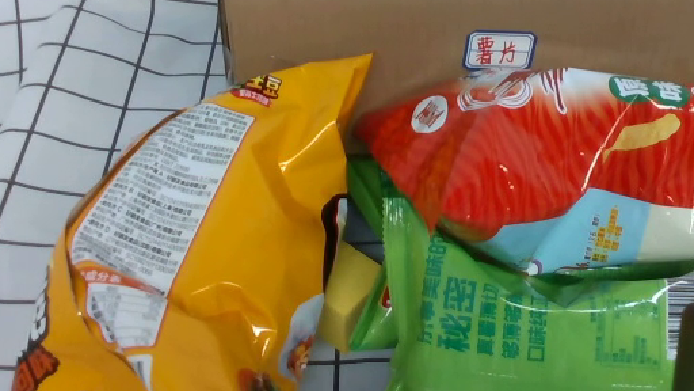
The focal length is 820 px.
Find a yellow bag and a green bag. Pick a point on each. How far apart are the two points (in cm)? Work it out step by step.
Yellow bag: pixel (178, 308), depth ≈ 31.7 cm
Green bag: pixel (527, 372), depth ≈ 33.3 cm
Offset across the image ≈ 14.0 cm
Depth offset = 33.3 − 31.7 = 1.6 cm
Total distance = √(offset across the image² + depth offset²) = √(14.0² + 1.6²) = 14.1 cm
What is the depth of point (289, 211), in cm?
37.8
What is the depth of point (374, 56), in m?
0.428
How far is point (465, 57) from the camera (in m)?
0.437
